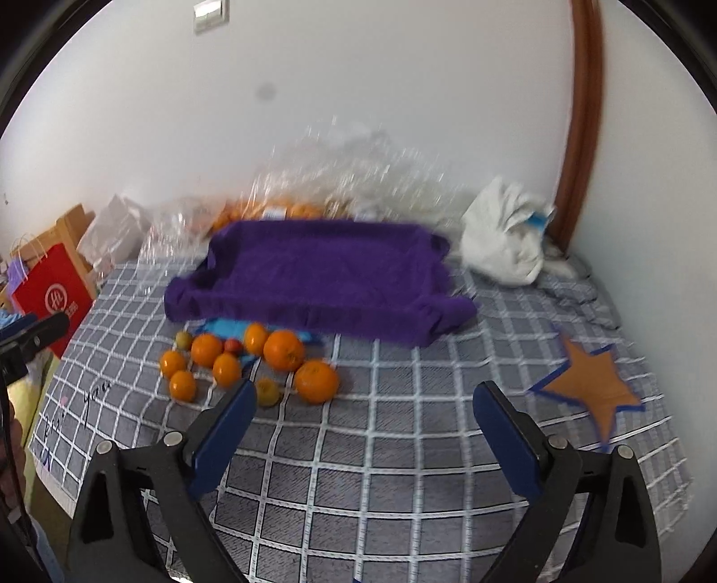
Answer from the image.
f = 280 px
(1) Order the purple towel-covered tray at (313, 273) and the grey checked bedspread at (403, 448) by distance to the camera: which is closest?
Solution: the grey checked bedspread
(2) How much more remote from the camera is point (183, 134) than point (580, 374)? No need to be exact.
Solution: 21 cm
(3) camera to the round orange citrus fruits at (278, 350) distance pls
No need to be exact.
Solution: 26 cm
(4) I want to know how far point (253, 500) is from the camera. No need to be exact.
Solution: 17 cm
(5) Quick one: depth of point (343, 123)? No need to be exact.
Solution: 46 cm
